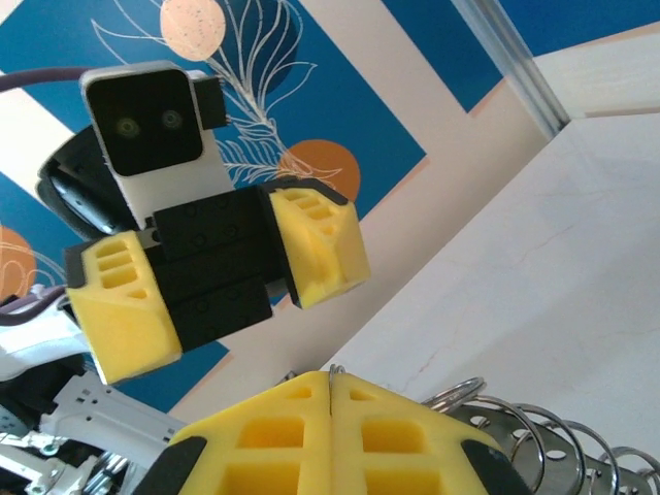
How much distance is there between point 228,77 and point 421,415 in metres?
0.700

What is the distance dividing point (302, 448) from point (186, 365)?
2.596 ft

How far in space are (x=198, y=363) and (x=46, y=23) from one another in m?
0.614

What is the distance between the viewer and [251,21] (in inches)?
25.89

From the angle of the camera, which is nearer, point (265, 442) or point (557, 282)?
point (265, 442)

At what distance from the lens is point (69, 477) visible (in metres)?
1.172

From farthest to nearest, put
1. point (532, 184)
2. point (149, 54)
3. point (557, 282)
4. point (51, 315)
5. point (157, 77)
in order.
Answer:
point (532, 184) → point (149, 54) → point (557, 282) → point (51, 315) → point (157, 77)

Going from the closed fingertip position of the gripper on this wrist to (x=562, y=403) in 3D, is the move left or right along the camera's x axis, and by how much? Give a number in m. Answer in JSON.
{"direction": "right", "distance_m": 0.229}

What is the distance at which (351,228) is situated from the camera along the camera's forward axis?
159mm

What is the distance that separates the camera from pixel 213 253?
19.7 cm

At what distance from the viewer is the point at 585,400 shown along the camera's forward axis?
381 millimetres

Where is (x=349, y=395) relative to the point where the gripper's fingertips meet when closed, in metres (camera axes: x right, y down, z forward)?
(0.003, -0.005, -0.015)

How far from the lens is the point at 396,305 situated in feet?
2.394

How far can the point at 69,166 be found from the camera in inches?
9.17

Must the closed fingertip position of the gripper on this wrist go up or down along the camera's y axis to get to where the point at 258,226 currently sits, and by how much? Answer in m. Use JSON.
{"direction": "up", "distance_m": 0.044}

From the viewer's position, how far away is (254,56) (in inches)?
26.44

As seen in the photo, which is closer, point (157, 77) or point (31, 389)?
point (157, 77)

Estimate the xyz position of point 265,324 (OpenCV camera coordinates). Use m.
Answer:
(-0.121, 0.150, 0.790)

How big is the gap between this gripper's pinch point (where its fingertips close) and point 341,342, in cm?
75.6

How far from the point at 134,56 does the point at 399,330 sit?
0.613 metres

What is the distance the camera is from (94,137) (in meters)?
0.237

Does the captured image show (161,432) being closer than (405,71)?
Yes

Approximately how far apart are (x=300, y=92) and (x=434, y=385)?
51.5cm

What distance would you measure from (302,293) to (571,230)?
0.502m

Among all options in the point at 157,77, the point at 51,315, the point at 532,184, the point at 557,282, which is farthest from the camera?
the point at 532,184

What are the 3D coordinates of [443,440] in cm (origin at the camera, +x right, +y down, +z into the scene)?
(1.8, 3.0, 6.3)

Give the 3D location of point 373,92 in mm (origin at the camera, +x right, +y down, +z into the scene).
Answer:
(82, -278, 724)
